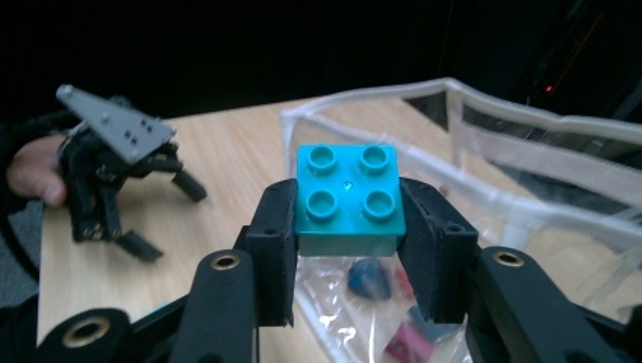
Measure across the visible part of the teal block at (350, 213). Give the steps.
True size ≈ 3.5 cm
Edges: (350, 145), (350, 254)
Size in pixels = 254 - 145 = 109 px
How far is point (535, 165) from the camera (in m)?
0.298
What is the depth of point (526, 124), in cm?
26.1
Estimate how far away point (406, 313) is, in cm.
31.6
